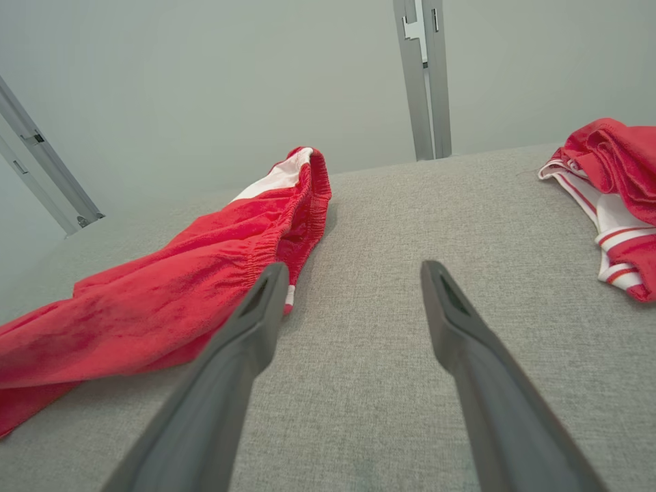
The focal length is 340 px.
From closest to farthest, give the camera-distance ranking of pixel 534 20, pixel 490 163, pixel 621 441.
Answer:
pixel 621 441
pixel 490 163
pixel 534 20

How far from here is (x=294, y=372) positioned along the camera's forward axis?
21.1 centimetres

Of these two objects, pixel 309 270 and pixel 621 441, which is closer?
pixel 621 441

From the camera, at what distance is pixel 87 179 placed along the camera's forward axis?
0.979 metres

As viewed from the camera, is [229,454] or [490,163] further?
[490,163]

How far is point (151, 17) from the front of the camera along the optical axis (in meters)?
0.663

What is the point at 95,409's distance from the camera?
23.9 centimetres

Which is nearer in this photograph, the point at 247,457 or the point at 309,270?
the point at 247,457

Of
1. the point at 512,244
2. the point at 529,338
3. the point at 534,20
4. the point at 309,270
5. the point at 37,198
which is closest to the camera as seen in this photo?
the point at 529,338

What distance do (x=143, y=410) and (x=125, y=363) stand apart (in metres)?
0.042

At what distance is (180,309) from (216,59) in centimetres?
64.7

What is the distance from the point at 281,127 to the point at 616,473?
73.5cm

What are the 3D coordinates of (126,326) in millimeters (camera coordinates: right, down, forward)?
(-120, 48, 205)

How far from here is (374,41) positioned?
0.594m

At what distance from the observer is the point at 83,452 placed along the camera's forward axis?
0.716 ft

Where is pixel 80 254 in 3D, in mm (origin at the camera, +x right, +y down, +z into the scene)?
(-338, 12, 471)

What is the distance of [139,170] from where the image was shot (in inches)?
35.87

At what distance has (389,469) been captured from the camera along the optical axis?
6.19 inches

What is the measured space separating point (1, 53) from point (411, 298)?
3.664 feet

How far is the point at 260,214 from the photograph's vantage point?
283 millimetres

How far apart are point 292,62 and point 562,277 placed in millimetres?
619

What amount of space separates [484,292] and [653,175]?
12.9cm

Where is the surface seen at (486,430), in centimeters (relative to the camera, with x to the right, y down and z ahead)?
(3.0, 3.5, 6.1)
